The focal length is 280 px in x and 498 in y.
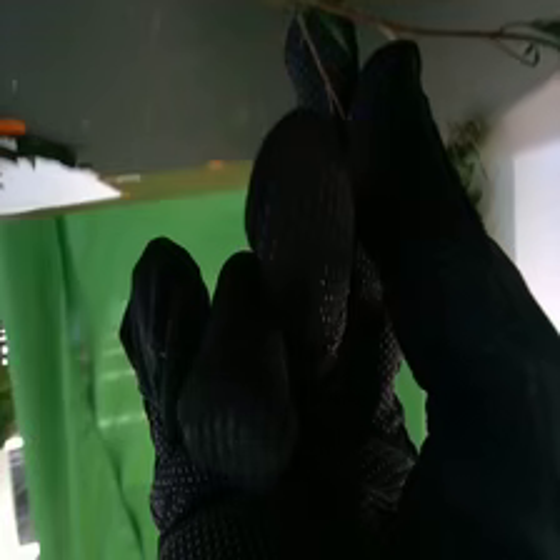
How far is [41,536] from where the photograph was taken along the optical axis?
47.70 inches

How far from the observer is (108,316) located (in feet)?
4.049

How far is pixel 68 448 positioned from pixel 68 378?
0.181 metres

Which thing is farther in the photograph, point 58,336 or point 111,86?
point 58,336

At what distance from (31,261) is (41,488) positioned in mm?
552

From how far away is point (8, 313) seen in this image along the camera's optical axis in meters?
1.125

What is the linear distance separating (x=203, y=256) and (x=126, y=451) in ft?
2.019

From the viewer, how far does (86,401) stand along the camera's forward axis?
1.238m

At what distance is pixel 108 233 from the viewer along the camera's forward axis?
121.8cm

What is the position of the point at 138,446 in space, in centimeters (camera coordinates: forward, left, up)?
(129.7, 66.5, -43.8)

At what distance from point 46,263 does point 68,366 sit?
10.37 inches

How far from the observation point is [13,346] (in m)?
1.138

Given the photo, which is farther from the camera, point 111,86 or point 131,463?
point 131,463

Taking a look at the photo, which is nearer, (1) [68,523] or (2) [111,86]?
(2) [111,86]

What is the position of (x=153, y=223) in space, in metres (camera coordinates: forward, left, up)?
(1.255, 0.575, 0.136)

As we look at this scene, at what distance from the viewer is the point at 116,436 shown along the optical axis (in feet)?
4.171

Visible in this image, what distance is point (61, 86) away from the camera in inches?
6.22
